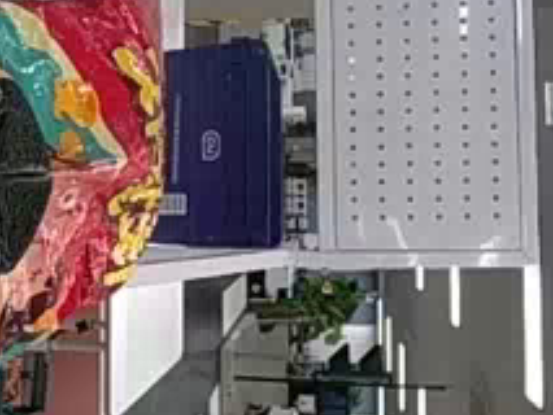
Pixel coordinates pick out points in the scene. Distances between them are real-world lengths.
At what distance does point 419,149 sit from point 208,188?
913 mm

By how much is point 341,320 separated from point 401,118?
8604 mm

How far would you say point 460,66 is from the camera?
1.716 feet

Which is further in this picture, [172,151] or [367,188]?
[172,151]

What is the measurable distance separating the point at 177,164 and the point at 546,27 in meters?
2.474

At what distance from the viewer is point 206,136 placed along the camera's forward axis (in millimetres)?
1394

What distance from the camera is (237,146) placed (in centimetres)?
137.6

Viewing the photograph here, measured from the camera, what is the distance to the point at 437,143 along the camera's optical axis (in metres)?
0.529

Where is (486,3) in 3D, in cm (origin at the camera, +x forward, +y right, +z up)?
(52.0, 19.3, 18.8)

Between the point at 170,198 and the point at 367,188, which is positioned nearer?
the point at 367,188

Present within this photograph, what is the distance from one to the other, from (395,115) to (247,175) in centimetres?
86.0

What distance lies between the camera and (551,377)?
3.579m

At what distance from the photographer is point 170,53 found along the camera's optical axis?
55.85 inches

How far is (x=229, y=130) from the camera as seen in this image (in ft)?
4.528

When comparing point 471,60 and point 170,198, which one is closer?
point 471,60

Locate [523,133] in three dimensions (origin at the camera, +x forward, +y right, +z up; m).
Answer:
(0.523, 0.223, 0.068)

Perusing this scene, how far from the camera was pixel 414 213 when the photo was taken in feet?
1.735

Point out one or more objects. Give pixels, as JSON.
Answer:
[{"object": "red snack bag", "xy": [81, 68]}]
